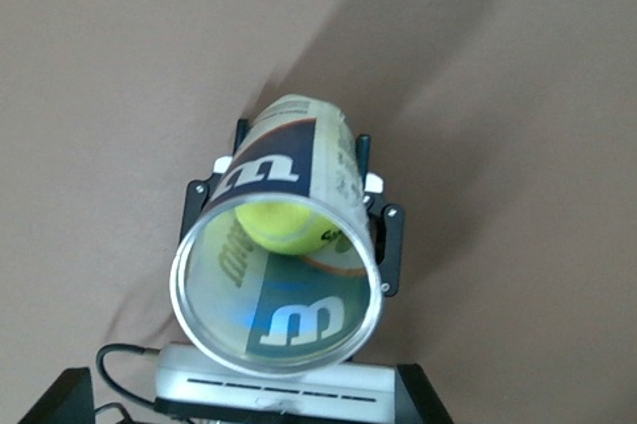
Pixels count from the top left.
The gap between the jaw tips and the can is about 5.9 cm.
The lateral shift required before the jaws line up with the tennis ball is 1.1 cm right.
Counting only the direction the gripper points, the tennis ball is ahead of the jaw tips by 8.2 cm.
In the wrist view, the vertical jog that puts the tool tip in line with the tennis ball is 3.1 cm up.
